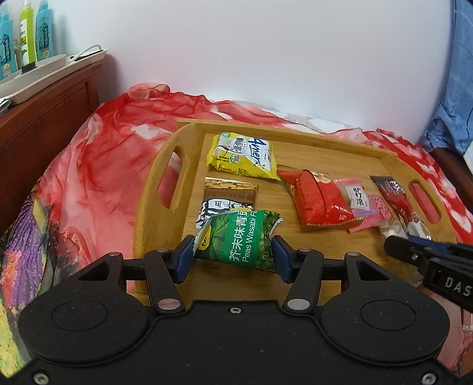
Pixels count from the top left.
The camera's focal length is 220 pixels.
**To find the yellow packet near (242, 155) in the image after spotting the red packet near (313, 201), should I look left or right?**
left

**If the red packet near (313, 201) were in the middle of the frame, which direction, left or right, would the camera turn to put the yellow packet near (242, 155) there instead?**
left

